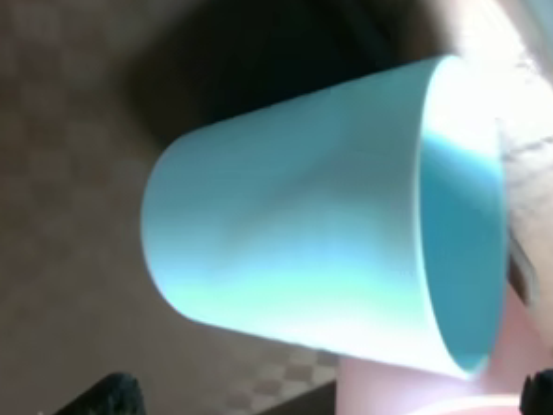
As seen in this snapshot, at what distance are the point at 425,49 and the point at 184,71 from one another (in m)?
0.072

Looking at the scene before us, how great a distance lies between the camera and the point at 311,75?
0.594 feet

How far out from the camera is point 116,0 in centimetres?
16.8

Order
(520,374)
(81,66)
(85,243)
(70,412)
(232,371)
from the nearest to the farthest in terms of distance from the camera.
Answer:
(70,412) → (520,374) → (81,66) → (85,243) → (232,371)

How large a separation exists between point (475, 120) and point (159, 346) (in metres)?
0.167

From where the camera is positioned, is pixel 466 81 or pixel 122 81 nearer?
pixel 466 81

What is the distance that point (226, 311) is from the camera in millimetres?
149

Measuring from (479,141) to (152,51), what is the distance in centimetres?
9.6

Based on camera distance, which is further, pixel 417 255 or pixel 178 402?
pixel 178 402

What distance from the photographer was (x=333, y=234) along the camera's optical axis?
12.1cm

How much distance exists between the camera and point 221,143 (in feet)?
0.505

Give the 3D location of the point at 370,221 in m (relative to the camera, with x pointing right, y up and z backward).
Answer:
(0.018, -0.003, -0.115)

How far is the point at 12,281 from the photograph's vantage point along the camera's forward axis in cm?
23.9

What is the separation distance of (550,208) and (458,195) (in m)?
0.072

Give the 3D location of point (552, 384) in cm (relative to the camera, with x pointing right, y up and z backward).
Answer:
(4.0, -2.5, -8.5)

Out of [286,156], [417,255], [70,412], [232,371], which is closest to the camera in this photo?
[70,412]

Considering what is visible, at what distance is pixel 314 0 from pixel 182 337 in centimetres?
15.3

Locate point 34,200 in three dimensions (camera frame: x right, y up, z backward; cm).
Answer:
(-8.1, 0.2, -21.4)

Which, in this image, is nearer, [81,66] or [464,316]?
[464,316]

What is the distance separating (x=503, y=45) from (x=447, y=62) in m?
0.057

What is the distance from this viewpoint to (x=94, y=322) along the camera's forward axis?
25.4cm

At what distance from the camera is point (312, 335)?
138mm

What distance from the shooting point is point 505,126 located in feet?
0.635
